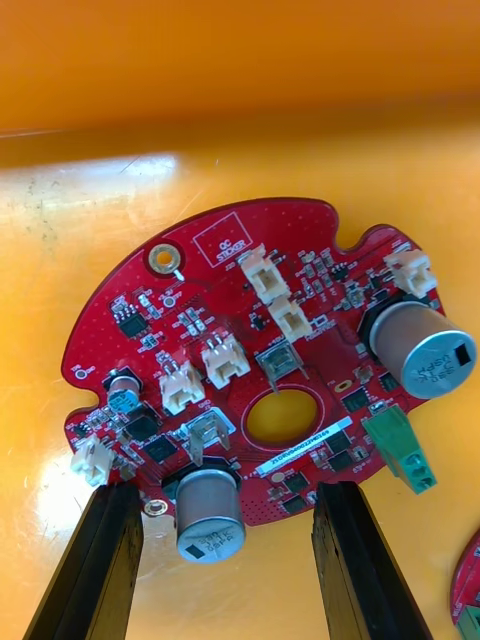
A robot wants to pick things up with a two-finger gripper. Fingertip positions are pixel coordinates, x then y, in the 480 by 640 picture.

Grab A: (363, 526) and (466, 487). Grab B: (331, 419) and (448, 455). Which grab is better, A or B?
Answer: B

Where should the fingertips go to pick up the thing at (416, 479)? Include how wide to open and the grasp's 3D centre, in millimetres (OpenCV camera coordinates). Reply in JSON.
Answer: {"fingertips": [[334, 465], [449, 415]], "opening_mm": 32, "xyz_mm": [42, 34, 101]}

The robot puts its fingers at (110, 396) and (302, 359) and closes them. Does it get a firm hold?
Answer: No

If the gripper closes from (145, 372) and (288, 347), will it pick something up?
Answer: No

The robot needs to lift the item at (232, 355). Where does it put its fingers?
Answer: [[146, 300], [260, 421]]

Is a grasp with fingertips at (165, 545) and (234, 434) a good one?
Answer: Yes

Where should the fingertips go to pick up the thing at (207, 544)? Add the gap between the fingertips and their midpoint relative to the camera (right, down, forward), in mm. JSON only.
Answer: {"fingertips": [[130, 504], [279, 485]], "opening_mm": 38, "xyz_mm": [-6, 47, 100]}

